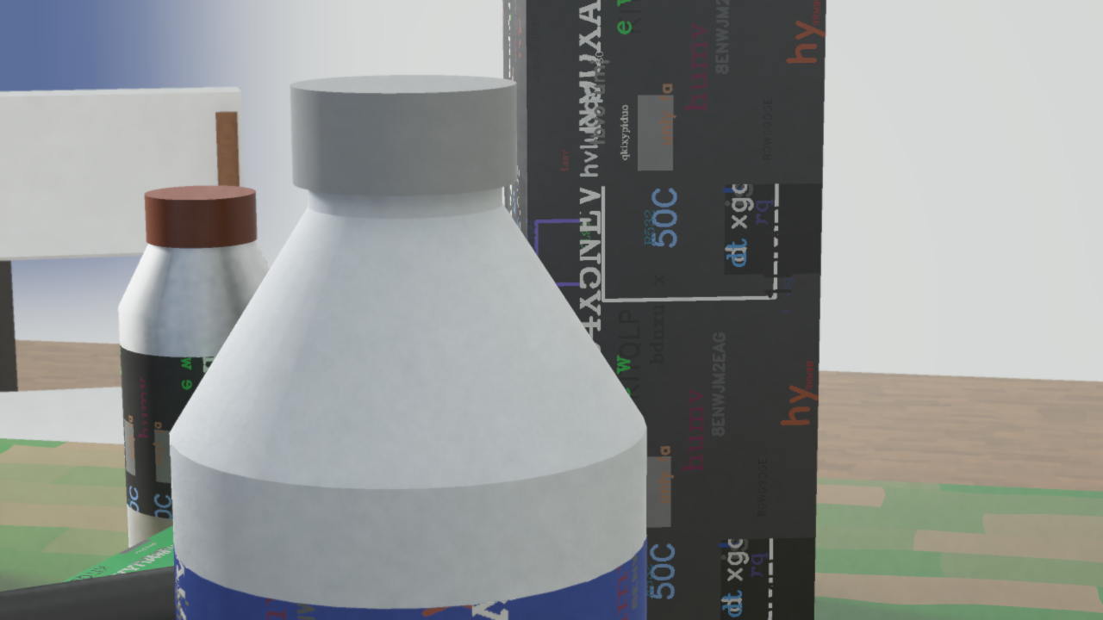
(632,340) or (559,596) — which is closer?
(559,596)

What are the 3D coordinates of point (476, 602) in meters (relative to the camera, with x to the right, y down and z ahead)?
(-0.009, 0.036, 0.260)

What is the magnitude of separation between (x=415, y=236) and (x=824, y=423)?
13.905ft

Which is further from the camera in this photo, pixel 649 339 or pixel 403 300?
pixel 649 339

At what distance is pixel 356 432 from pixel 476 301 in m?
0.023

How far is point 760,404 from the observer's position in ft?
1.447

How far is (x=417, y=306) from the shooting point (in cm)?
26.5

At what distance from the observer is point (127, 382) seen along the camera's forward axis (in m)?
0.568

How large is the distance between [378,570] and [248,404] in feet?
0.091

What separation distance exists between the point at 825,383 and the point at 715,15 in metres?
4.450

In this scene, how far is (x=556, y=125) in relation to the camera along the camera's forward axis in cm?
42.7

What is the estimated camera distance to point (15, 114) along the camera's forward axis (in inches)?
104.54

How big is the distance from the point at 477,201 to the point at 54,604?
12.6 centimetres

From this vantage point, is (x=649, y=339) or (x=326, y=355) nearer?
(x=326, y=355)

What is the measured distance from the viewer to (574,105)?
0.427 m

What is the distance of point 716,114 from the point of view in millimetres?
429

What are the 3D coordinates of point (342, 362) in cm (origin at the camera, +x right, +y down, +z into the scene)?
(-2.6, 0.7, 26.3)

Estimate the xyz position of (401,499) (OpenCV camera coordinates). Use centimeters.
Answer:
(-1.8, 2.3, 25.6)

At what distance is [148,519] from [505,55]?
16.5cm

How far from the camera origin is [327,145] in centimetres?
26.8

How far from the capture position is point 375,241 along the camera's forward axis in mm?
268
